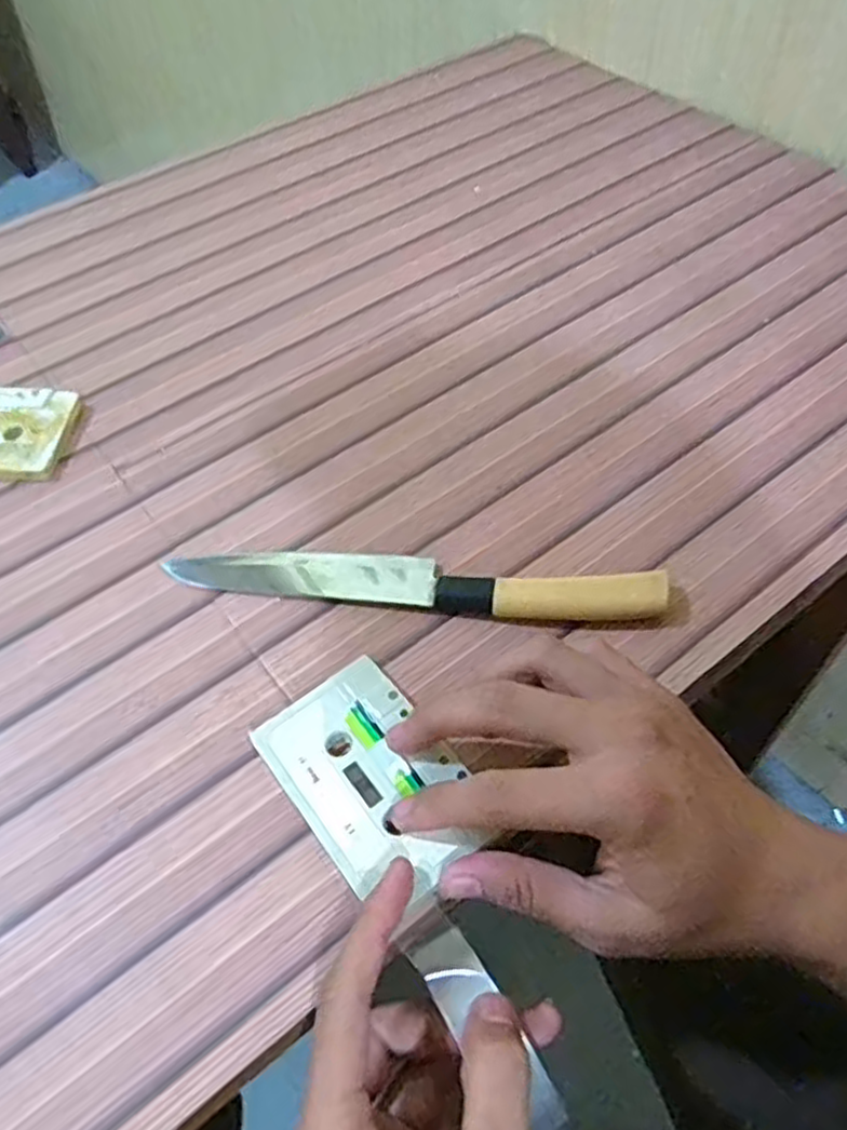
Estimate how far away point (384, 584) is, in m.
0.371
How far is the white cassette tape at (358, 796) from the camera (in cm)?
32.4
